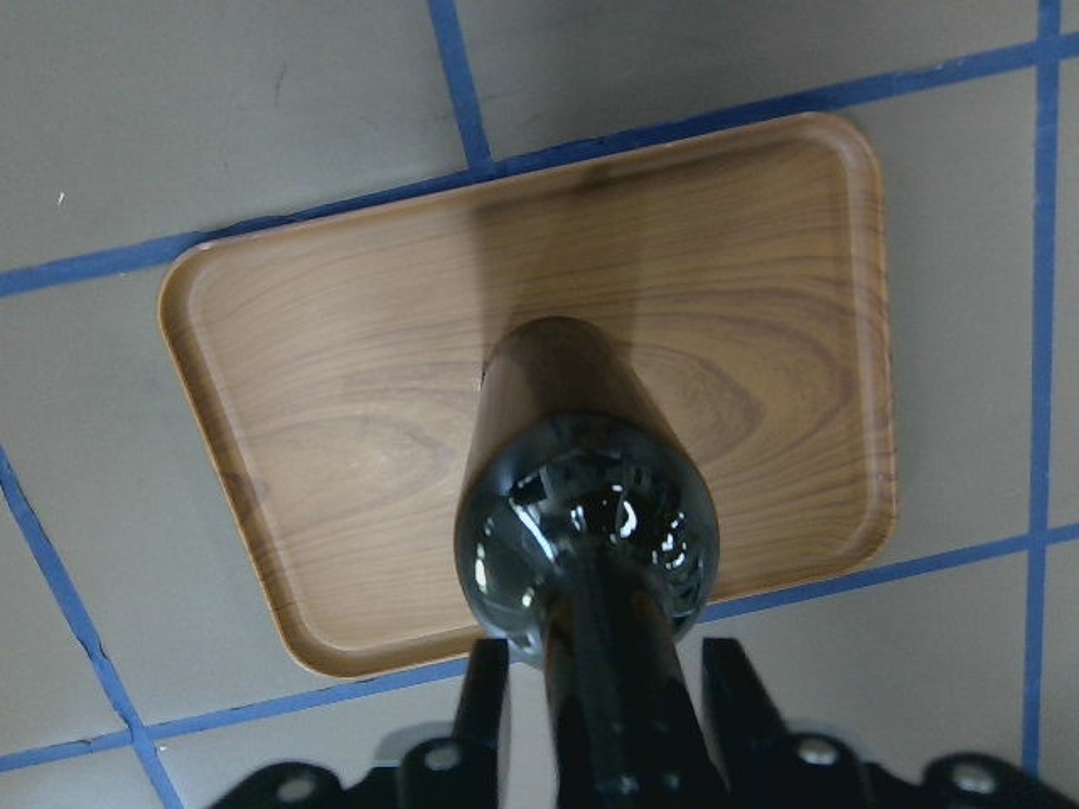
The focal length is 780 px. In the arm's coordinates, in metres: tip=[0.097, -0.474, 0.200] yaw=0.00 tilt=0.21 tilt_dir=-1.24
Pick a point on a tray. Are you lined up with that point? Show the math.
Tray: pixel (331, 341)
Spot straight below the gripper: (541, 391)
Gap right in the image ≈ -0.093 m
Gap up in the image ≈ 0.028 m
Image right, in the arm's axes = (cos(yaw), sin(yaw)) = (cos(0.00), sin(0.00)) = (1.000, 0.000)
Image up, in the arm's axes = (-sin(yaw), cos(yaw)) = (0.000, 1.000)
Move = gap right · image right + gap up · image up = -0.093 · (1.000, 0.000) + 0.028 · (0.000, 1.000) = (-0.093, 0.028) m
Target = tip + move = (0.097, -0.474) + (-0.093, 0.028) = (0.004, -0.446) m
Distance to move = √((-0.093)² + 0.028²) = 0.097 m
Lined up (within 0.02 m)? 0.097 ≥ 0.02, so no
